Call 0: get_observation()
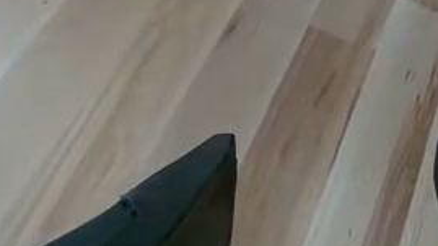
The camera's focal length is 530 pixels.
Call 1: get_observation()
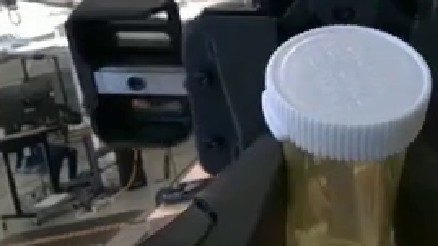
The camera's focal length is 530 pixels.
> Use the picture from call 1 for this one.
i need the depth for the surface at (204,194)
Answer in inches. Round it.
3 inches
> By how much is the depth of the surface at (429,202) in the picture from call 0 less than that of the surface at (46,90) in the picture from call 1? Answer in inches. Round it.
204 inches
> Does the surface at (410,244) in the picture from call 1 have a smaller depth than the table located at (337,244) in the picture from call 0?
Yes
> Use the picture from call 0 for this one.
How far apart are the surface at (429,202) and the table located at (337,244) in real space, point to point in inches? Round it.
2 inches
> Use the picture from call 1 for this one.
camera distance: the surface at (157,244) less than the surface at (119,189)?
Yes
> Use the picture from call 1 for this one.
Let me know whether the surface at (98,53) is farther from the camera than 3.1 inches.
Yes
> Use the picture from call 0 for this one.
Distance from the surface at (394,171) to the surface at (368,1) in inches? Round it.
5 inches
